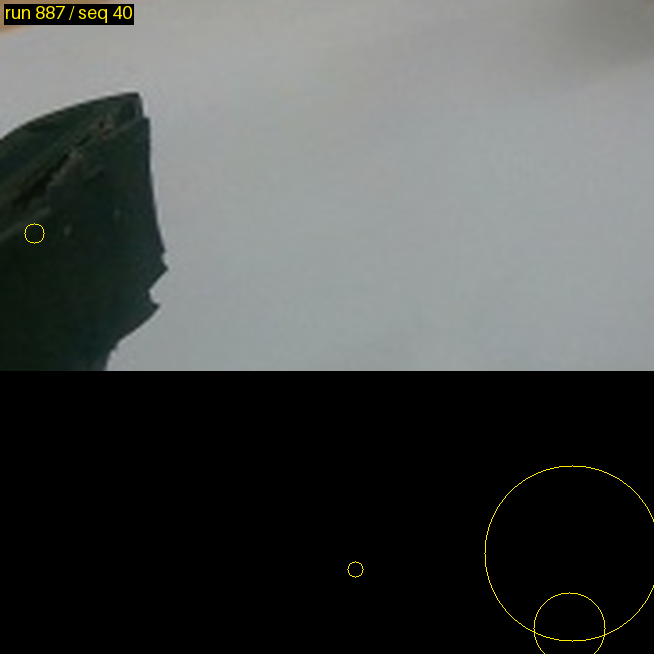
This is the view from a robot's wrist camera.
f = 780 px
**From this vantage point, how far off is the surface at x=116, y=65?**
35.5 centimetres

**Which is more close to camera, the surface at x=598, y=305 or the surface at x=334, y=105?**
The surface at x=598, y=305

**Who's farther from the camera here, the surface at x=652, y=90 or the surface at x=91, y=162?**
The surface at x=652, y=90

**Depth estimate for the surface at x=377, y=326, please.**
23.4 centimetres

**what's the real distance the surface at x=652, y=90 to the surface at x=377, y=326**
14.5 centimetres

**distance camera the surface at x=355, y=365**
22.5 centimetres

